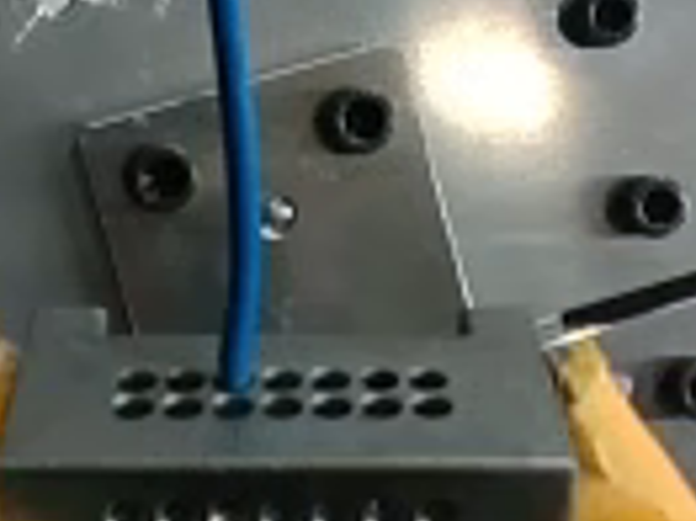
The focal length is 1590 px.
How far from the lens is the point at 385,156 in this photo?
237 millimetres

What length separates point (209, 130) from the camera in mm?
230

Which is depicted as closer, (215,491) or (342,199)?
(215,491)

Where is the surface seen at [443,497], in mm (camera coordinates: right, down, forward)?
(7, 18, 120)

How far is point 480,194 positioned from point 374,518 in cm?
13.0

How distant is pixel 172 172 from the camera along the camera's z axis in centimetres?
23.0

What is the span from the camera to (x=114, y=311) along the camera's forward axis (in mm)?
236

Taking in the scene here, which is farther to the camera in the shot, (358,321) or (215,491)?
(358,321)

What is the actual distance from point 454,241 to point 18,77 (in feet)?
0.231

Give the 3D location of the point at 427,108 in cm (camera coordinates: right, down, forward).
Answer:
(1.2, -2.3, 24.4)

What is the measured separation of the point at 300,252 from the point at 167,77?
33 millimetres

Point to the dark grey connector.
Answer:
(284,433)

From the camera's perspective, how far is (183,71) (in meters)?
0.234

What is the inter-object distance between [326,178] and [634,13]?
0.175 feet

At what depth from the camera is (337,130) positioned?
23.1cm

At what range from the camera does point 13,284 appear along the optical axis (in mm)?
232

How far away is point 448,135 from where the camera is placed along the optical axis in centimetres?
24.5
